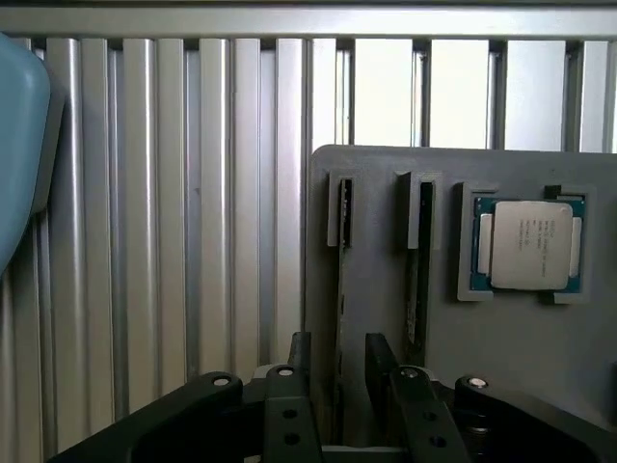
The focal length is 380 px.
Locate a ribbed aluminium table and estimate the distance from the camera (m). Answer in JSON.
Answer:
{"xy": [193, 240], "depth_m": 0.206}

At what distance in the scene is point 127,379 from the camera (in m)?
0.21

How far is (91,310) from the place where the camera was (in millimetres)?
206

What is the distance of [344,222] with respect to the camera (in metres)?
0.17

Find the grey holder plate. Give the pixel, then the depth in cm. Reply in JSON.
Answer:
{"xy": [521, 338], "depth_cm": 19.5}

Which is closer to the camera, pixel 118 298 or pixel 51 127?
pixel 51 127

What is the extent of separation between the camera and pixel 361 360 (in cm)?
19.7

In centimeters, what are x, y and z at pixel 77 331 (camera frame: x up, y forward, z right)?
(-5.2, 20.6, -12.6)

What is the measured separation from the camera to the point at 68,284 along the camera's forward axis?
0.20m

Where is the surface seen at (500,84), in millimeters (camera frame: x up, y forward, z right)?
(80, 199, 102)

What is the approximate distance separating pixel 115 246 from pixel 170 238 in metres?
0.03

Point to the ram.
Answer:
(343, 280)

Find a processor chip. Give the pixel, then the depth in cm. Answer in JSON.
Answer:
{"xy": [529, 247], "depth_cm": 17.9}

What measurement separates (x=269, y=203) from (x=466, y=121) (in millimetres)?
112

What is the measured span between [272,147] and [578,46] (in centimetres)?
17.1

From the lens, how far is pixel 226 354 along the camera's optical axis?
20.6 cm

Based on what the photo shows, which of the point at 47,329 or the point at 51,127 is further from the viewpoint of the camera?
the point at 47,329

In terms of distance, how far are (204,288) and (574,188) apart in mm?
192

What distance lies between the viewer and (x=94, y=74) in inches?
7.89

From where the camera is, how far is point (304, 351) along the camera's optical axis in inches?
5.10
